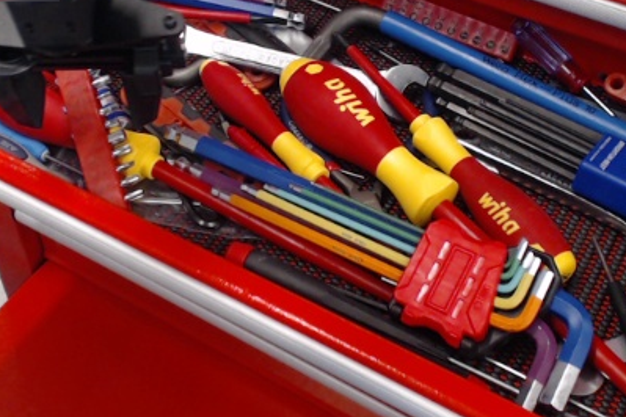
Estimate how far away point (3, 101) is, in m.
0.416
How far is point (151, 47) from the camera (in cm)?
39.9
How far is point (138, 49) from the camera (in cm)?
39.8
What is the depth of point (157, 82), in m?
0.406
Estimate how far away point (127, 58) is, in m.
0.405
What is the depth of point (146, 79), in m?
0.402
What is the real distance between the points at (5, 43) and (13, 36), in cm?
0.4
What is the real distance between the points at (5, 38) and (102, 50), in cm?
4.0
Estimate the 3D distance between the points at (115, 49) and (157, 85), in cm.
2.4
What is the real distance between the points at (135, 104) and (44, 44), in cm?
5.2
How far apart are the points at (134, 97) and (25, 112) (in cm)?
5.2
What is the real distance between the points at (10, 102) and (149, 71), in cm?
6.8
